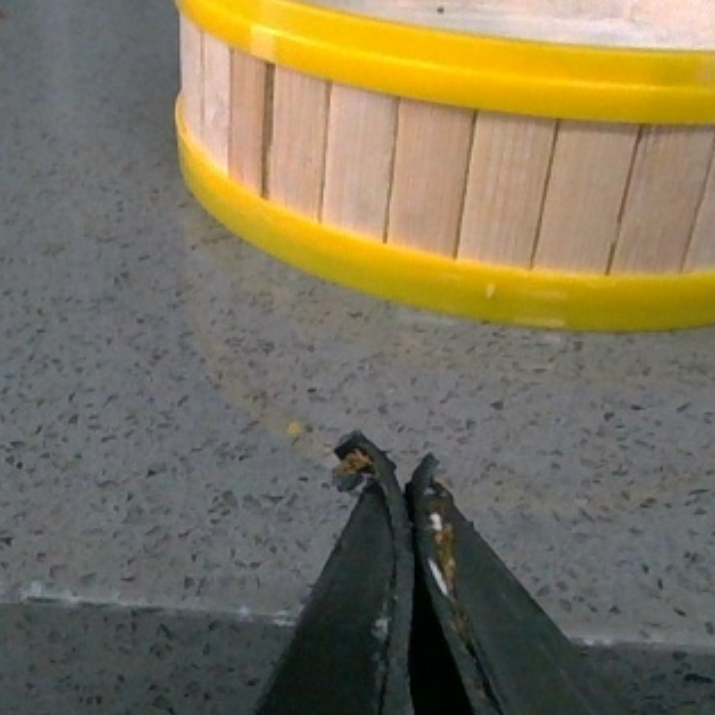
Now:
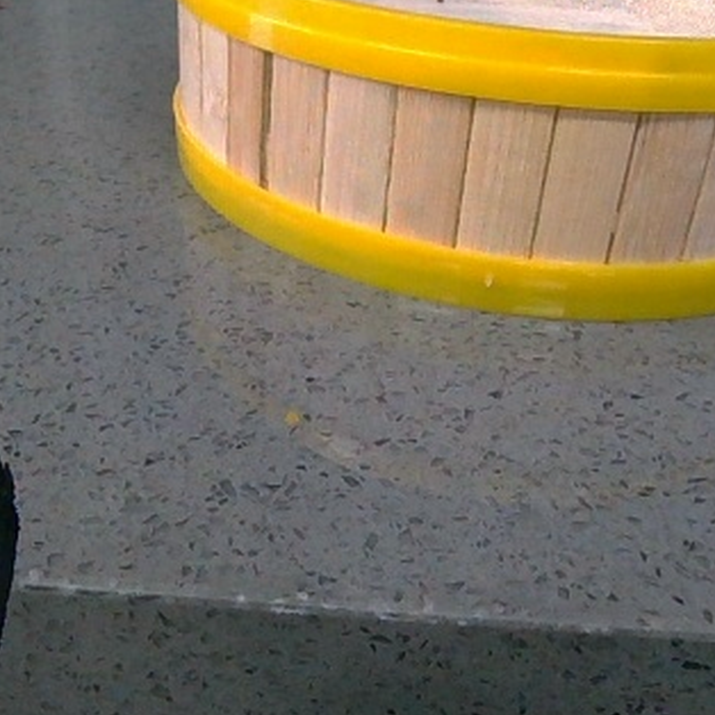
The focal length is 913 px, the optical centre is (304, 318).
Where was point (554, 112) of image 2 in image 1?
[555, 124]
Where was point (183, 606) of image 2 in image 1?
[185, 619]
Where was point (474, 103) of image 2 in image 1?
[475, 115]
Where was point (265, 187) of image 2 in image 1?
[266, 198]
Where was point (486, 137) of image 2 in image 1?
[487, 149]
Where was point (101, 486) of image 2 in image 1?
[103, 497]
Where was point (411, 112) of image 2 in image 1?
[412, 123]
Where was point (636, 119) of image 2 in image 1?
[637, 131]
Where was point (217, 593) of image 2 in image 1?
[219, 605]
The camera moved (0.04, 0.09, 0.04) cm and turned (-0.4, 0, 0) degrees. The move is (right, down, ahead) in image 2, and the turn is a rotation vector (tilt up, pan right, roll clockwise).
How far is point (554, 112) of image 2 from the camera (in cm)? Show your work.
Match in image 1: (555, 124)
Lens distortion: small
Without the rotation = (555, 124) rotated by (0.4, 0, 0) degrees = (555, 117)
Parallax in y = 117 - 112 = 5 px, too small to triangulate
Depth by eye ≈ 19.4 cm
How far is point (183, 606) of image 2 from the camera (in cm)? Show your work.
Match in image 1: (185, 619)
Lens distortion: small
Without the rotation = (185, 619) rotated by (0.4, 0, 0) degrees = (185, 612)
Parallax in y = 612 - 606 = 6 px, too small to triangulate
Depth by eye ≈ 14.7 cm
